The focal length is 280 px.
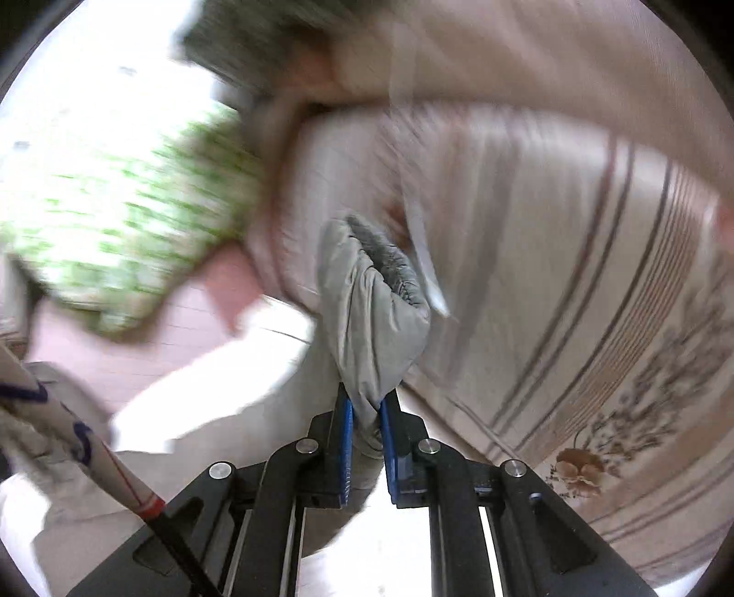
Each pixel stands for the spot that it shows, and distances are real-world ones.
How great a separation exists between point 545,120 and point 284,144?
0.356 metres

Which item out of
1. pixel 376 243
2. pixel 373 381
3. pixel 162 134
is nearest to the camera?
pixel 373 381

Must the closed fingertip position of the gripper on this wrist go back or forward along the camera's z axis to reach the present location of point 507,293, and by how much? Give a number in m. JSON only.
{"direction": "forward", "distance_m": 0.067}

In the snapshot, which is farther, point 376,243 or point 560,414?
point 560,414

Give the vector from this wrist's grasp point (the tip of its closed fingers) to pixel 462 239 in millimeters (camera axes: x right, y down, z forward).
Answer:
(79, -98, 83)

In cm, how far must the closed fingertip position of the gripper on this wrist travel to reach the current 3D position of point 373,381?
3.0

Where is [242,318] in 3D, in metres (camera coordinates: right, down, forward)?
(-0.212, 0.004, 0.463)

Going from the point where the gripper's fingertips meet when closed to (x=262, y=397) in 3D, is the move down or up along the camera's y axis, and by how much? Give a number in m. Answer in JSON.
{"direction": "down", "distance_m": 0.079}

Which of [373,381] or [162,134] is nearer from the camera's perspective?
[373,381]

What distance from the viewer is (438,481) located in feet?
0.205

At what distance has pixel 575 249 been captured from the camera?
0.147 m

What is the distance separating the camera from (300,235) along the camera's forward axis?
1.395 ft

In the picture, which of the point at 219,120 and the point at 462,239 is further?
the point at 219,120

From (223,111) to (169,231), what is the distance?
0.200 meters

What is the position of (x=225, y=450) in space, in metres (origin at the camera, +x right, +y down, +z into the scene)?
(-0.185, 0.179, 0.311)

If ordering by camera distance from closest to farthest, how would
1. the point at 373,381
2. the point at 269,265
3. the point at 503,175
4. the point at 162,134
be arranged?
the point at 373,381
the point at 503,175
the point at 162,134
the point at 269,265

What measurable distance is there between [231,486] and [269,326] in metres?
0.426

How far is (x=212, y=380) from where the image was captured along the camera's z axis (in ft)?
1.311

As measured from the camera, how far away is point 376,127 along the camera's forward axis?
265mm

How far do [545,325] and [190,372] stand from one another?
0.503m

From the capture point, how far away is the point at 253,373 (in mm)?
404

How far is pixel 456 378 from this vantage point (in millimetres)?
264

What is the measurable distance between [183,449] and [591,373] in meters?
0.476

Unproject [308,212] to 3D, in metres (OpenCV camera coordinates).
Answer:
(-0.082, -0.153, 0.393)

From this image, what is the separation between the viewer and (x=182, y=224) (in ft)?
0.967

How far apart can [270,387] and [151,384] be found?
23.6 centimetres

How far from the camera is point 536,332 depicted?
0.607ft
